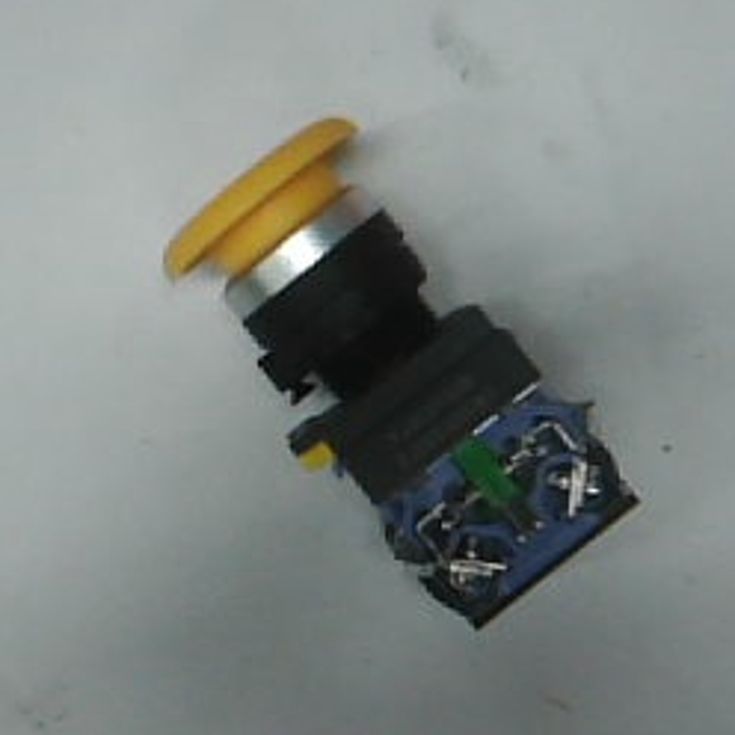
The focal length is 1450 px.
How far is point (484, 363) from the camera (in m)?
0.217
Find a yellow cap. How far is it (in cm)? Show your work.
Position in the image: (294, 182)
Edges: (240, 175), (290, 234)
Size in pixels = √((290 - 240)² + (234 - 175)²) = 77 px
True size ≈ 1.1 cm
Depth = focal length × true size / size in pixels = 1450 × 1.1 / 77 = 20.7 cm
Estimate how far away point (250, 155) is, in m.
0.247
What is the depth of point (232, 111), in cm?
24.7
